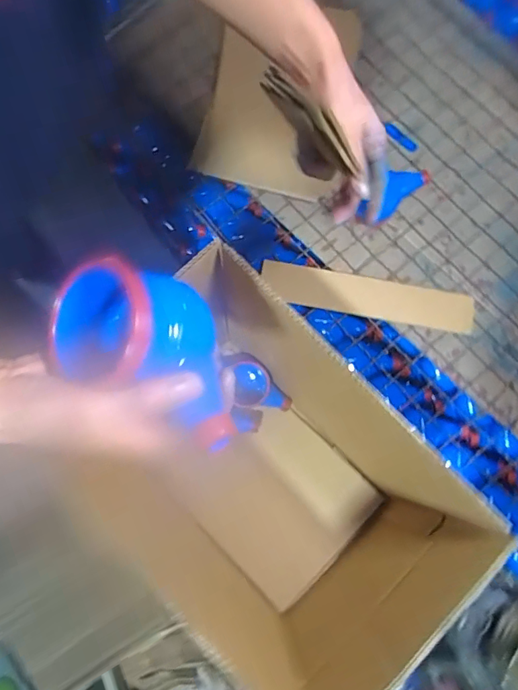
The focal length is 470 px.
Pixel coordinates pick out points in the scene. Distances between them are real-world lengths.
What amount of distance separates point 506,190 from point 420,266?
212 millimetres

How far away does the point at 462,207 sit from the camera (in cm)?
87.7

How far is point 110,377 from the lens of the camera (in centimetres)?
25.9

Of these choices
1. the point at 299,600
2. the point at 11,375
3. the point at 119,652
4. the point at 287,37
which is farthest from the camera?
the point at 119,652

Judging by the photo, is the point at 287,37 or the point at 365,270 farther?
the point at 365,270

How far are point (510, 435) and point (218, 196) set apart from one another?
0.656 m

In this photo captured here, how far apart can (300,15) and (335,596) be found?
0.684 meters

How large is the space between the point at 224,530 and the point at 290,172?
0.658 m

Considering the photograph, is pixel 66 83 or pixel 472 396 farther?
pixel 472 396

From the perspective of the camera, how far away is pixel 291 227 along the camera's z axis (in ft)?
2.850

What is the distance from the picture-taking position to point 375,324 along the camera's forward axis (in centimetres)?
83.3

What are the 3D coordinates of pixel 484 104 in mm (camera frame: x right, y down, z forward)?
(424, -451, 916)

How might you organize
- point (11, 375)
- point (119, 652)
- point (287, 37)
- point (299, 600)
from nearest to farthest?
1. point (11, 375)
2. point (287, 37)
3. point (299, 600)
4. point (119, 652)

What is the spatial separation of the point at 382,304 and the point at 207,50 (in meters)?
0.588

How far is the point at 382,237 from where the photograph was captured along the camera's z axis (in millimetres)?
860

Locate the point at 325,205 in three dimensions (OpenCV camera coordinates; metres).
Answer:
(0.120, -0.250, 0.871)

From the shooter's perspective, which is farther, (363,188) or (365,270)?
(365,270)

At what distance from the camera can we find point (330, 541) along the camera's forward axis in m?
0.751

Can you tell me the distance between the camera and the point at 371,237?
0.859 metres

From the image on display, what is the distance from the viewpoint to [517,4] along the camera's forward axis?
94.8cm

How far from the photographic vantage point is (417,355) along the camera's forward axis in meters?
0.817

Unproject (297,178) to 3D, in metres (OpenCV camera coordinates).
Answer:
(0.066, -0.286, 0.833)

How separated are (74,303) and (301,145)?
12.72 inches
